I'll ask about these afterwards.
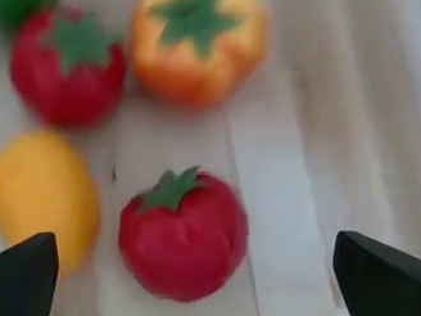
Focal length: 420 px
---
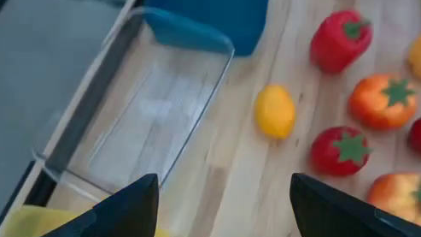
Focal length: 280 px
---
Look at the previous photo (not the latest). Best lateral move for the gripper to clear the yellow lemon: right.
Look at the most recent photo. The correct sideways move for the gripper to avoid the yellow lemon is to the left.
